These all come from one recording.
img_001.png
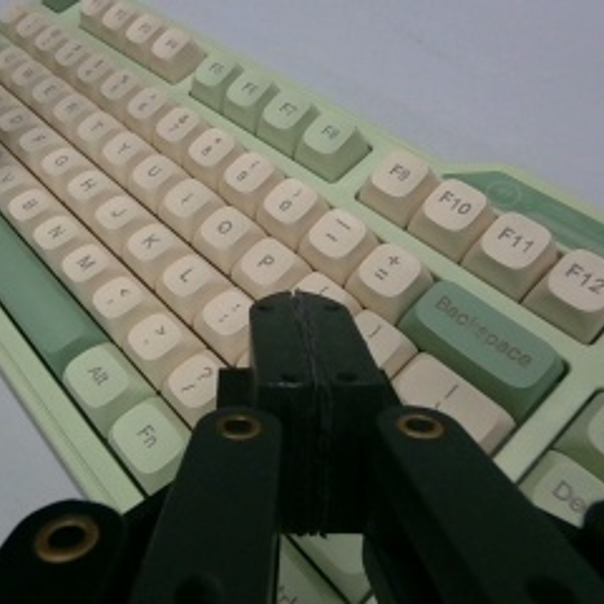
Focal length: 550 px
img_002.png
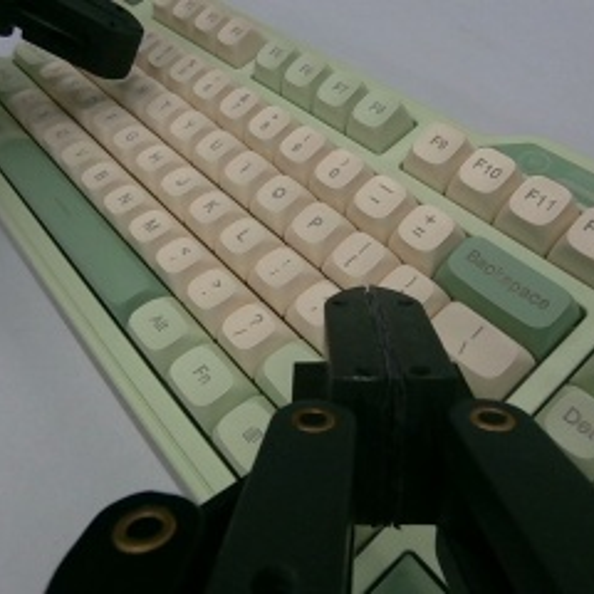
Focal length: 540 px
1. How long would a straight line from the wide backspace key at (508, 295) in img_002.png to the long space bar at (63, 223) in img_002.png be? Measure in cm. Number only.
15.1
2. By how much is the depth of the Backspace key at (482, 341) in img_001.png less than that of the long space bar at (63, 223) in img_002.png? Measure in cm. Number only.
6.0
